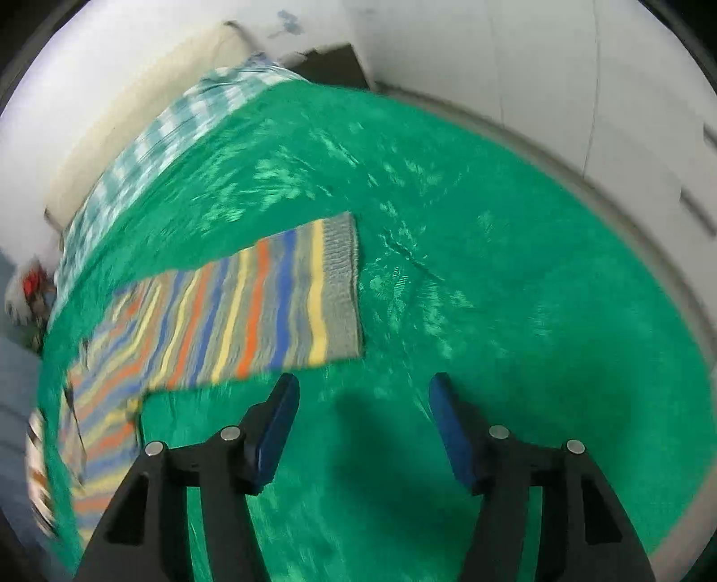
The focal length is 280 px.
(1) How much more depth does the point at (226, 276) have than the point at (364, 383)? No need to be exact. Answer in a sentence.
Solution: Measured from the camera, the point at (226, 276) sits behind the point at (364, 383) by 83mm.
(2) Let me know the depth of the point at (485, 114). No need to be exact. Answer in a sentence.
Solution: Seen from the camera, the point at (485, 114) lies at a depth of 864mm.
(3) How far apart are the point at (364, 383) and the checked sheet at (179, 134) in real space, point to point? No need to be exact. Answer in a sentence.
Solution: A string stretched from the point at (364, 383) to the checked sheet at (179, 134) would measure 1362mm.
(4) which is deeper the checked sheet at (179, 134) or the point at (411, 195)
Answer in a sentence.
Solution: Ranking the checked sheet at (179, 134) and the point at (411, 195) by depth, the farther comes out as the checked sheet at (179, 134).
